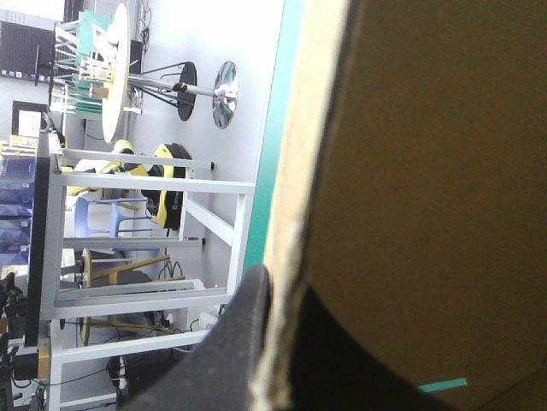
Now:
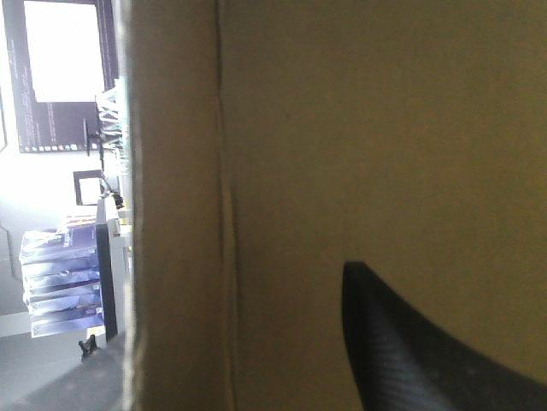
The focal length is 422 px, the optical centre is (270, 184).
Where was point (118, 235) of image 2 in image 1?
[59, 173]
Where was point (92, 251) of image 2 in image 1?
[26, 185]
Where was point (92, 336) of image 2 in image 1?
[11, 274]
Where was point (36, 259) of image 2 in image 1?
out of view
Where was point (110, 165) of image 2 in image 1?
[56, 101]
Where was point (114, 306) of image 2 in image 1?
[43, 245]
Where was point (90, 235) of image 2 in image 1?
[26, 169]
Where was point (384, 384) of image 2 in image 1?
on the gripper
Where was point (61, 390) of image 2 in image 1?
on the gripper
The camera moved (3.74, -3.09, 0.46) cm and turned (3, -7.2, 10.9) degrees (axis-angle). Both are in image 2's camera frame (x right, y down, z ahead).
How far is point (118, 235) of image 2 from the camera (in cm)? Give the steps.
In image 1: (59, 173)
Lens distortion: small
With the camera's turn undone = (59, 173) rotated by (-3, 7.2, -10.9) degrees = (125, 228)
Parallax in x = 125 − 118 = 7 px, too small to triangulate
Depth by eye ≈ 196.7 cm
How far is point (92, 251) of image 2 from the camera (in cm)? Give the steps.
In image 1: (26, 185)
Lens distortion: small
With the camera's turn undone = (26, 185) rotated by (-3, 7.2, -10.9) degrees = (97, 245)
Parallax in y = 245 − 251 = -6 px, too small to triangulate
Depth by eye ≈ 245.5 cm
